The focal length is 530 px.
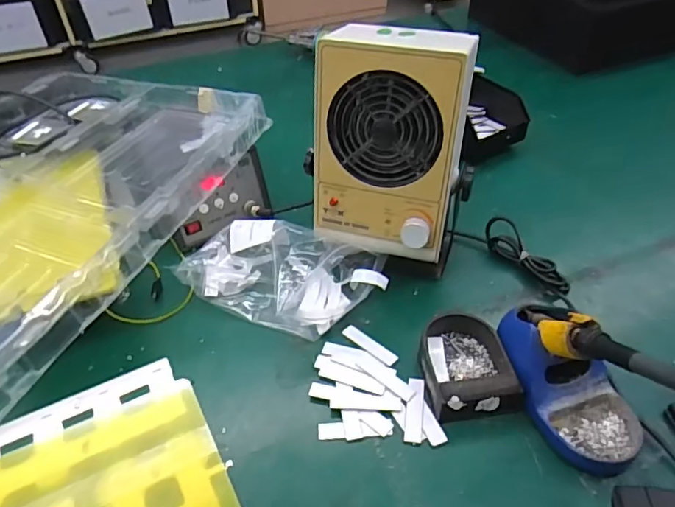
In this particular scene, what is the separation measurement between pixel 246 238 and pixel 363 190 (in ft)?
0.475

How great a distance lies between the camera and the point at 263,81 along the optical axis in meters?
1.016

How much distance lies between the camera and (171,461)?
0.302 m

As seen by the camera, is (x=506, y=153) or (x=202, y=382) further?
(x=506, y=153)

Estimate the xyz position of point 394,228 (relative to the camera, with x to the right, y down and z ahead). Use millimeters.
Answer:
(59, -26, 548)

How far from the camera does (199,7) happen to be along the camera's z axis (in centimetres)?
248.8

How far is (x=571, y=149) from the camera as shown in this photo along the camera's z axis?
0.729 m

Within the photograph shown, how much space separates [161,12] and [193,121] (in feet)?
6.945

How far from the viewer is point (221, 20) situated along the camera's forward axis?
257.4 centimetres

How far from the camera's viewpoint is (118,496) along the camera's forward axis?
0.287 m

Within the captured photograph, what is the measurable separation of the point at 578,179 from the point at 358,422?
44.3 centimetres

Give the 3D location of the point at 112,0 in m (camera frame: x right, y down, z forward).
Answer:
(-1.004, -1.130, 2.362)

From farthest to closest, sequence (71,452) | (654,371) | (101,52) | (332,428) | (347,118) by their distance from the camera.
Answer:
(101,52), (347,118), (332,428), (654,371), (71,452)

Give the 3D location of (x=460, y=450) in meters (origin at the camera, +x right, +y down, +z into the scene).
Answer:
(0.105, 0.168, 0.450)

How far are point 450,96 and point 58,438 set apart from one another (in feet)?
1.299

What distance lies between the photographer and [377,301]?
573 millimetres

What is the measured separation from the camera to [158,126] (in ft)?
2.239

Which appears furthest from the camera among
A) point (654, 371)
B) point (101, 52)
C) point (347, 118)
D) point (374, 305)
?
point (101, 52)

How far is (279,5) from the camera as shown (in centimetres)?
264.8

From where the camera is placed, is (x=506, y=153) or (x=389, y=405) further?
(x=506, y=153)

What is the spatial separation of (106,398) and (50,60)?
262.4 cm

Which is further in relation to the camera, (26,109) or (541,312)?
(26,109)

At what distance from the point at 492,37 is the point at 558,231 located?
1.955ft
